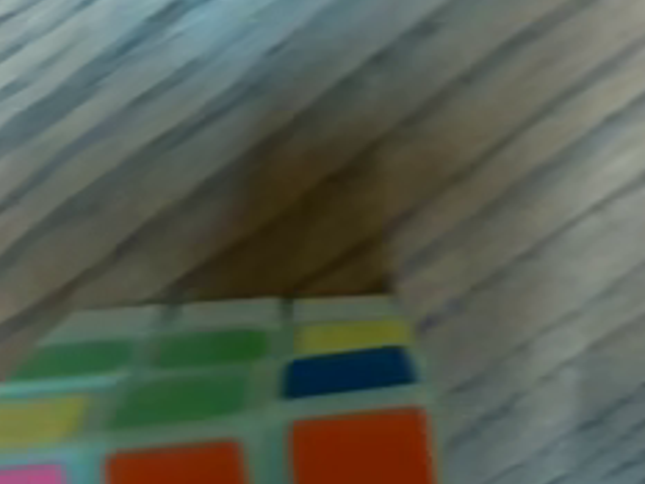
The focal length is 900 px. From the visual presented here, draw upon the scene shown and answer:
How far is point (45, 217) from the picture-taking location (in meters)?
0.147

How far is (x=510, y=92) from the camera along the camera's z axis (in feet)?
0.480

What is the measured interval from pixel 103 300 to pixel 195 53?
0.143 ft

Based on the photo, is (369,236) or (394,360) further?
(369,236)

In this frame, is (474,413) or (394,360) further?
(474,413)

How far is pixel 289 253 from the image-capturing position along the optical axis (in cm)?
14.9

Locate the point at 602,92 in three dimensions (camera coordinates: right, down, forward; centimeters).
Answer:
(4.6, -2.5, 14.7)

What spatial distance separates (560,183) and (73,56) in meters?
0.082

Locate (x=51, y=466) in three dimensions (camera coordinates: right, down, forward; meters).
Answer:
(-0.029, 0.023, 0.096)

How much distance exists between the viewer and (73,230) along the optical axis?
147mm

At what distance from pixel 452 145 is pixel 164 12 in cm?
5.2

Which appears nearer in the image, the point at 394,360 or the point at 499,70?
the point at 394,360

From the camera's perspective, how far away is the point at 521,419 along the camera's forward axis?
0.156m

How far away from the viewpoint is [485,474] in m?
0.158

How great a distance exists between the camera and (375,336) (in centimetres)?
12.6

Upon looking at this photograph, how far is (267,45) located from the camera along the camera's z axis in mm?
143

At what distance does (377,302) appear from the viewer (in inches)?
5.84

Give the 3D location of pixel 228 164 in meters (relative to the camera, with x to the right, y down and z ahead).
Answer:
(-0.015, -0.013, 0.146)

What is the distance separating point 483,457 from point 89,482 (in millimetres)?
81

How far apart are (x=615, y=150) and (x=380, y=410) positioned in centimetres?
7.5

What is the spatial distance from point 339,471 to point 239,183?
0.063 metres
